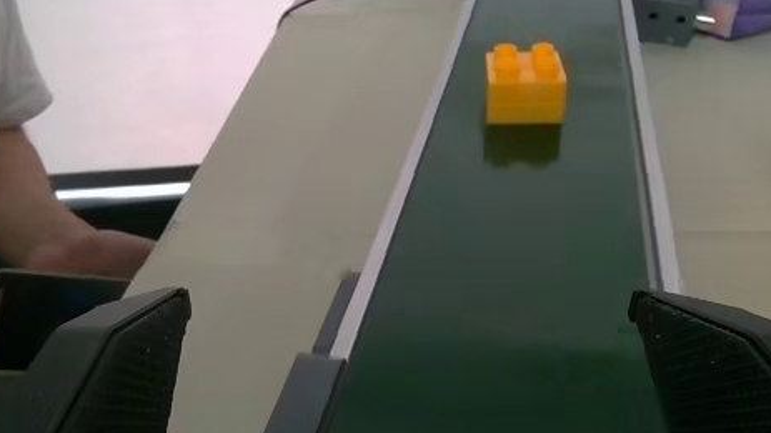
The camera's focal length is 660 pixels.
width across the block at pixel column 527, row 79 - 0.030 m
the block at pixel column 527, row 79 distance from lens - 0.263 m
